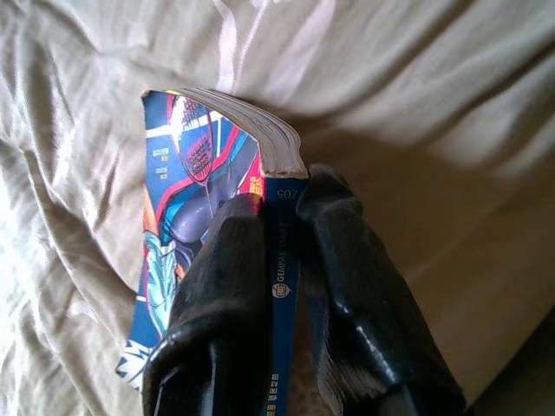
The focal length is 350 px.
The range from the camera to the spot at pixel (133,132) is twenty-five centimetres.
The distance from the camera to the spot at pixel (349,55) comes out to fifteen centimetres.
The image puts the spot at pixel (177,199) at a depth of twenty centimetres.
